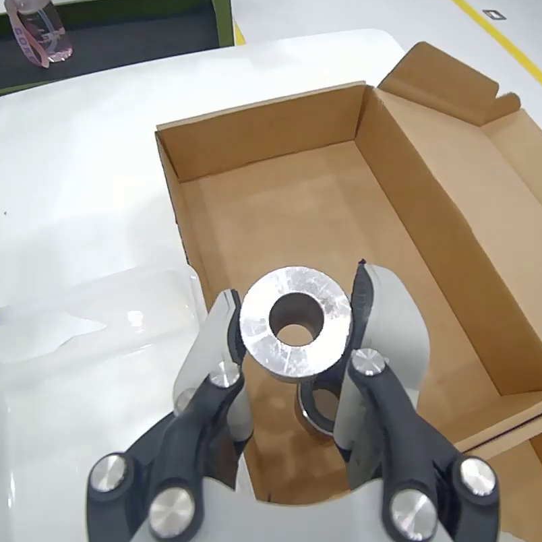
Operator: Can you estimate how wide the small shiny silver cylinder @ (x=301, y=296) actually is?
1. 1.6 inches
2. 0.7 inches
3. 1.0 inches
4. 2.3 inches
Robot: 1.
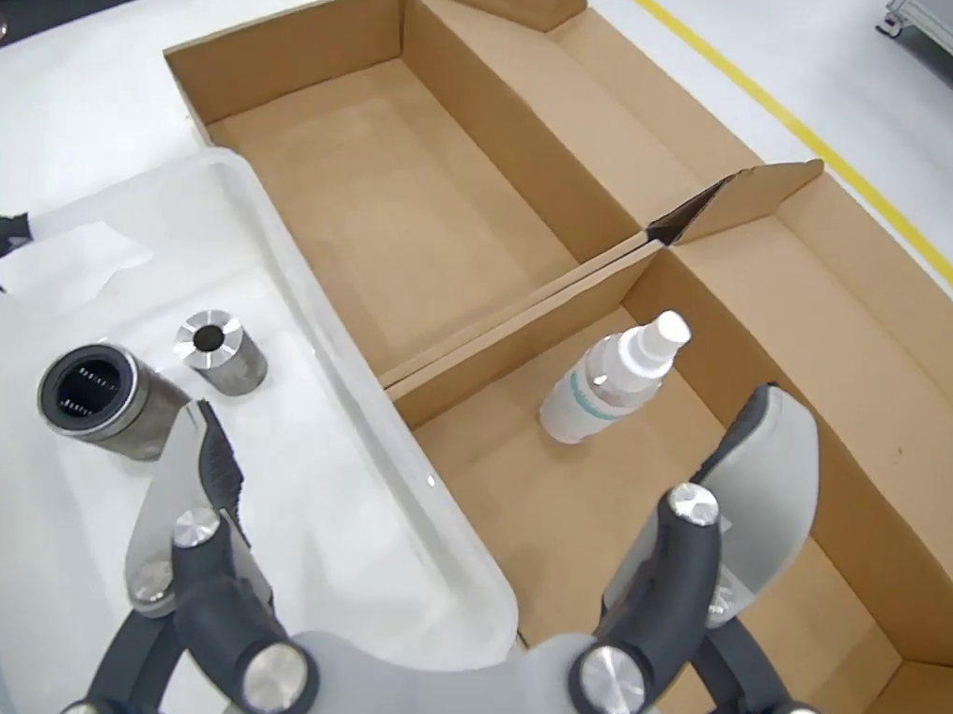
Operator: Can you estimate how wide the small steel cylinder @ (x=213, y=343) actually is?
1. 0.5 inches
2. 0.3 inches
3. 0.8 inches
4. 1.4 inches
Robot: 4.
